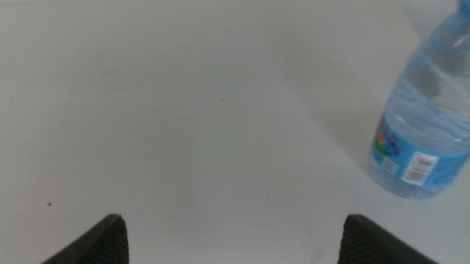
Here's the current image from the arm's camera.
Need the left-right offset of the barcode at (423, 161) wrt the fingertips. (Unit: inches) 5.4 inches right
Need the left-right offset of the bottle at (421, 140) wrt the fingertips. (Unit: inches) 5.2 inches right
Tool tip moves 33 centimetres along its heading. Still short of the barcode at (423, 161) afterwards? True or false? false
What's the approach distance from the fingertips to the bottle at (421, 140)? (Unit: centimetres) 12.9 centimetres
